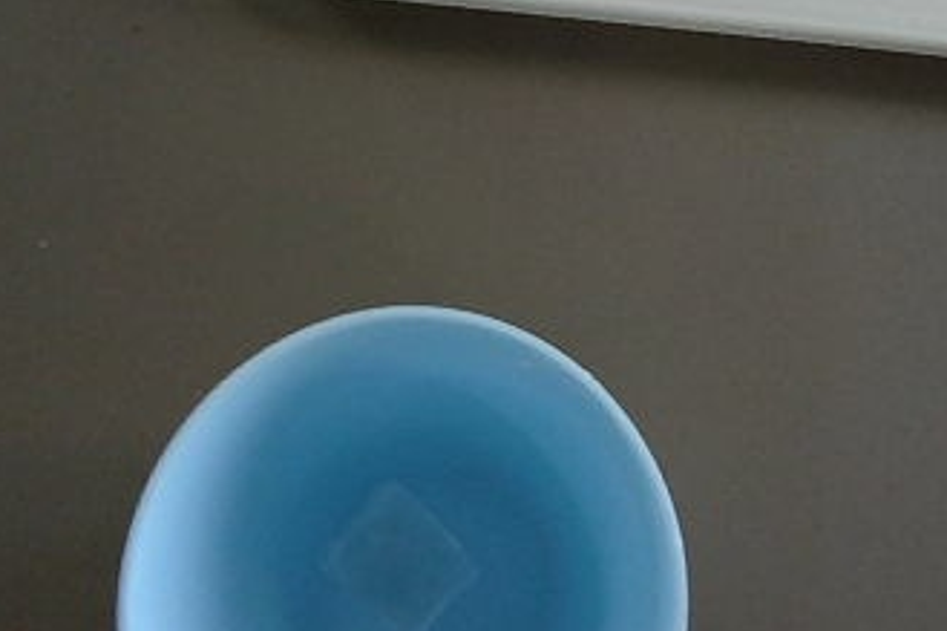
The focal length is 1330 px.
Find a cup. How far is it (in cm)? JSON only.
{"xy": [404, 548], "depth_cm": 25.5}
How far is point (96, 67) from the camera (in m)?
0.290
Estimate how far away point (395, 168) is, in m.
0.285
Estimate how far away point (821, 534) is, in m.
0.264
